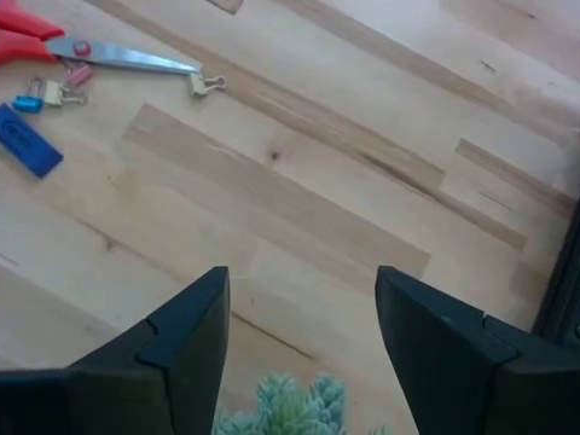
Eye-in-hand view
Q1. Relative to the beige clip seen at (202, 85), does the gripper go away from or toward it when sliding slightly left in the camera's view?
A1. toward

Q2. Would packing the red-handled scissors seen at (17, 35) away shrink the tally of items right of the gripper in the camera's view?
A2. no

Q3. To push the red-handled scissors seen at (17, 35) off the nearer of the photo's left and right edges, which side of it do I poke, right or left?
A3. right

